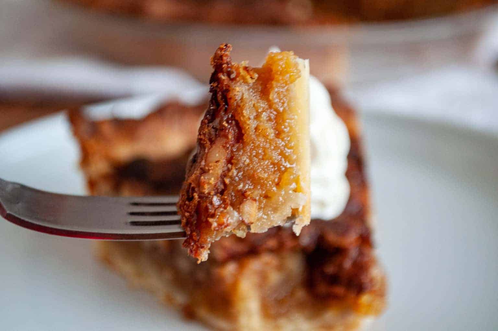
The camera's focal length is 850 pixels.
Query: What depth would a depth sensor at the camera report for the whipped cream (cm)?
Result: It's roughly 23.3cm from the lens.
